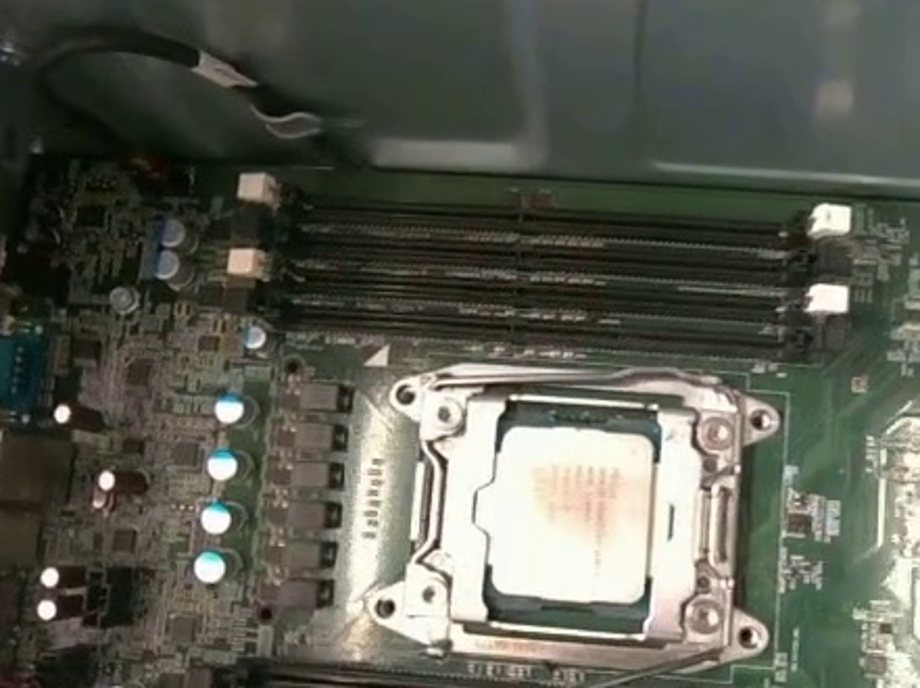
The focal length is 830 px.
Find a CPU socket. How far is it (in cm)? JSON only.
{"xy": [580, 490], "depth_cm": 21.2}
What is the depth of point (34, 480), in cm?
21.2
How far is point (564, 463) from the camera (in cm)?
21.3
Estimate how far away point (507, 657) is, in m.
0.21
